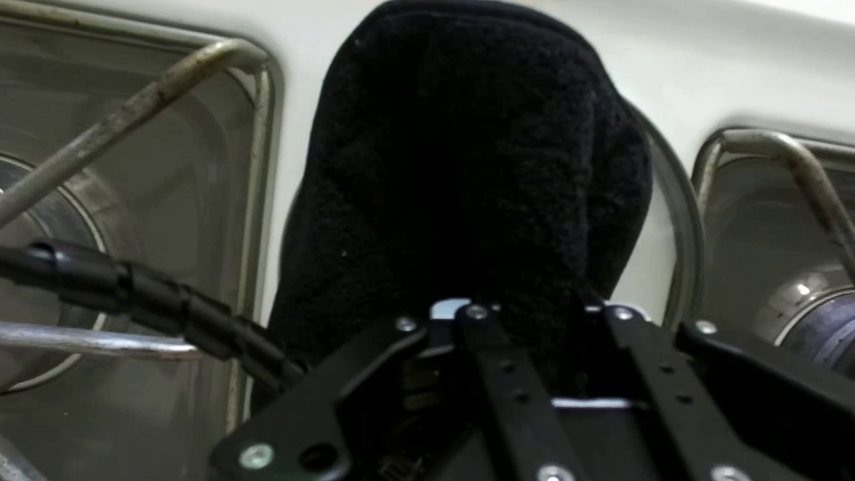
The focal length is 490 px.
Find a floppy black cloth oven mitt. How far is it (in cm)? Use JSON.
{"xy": [473, 196], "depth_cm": 14.1}
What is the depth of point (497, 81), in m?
0.13
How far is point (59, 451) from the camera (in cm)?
21.5
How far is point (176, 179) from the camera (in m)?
0.20
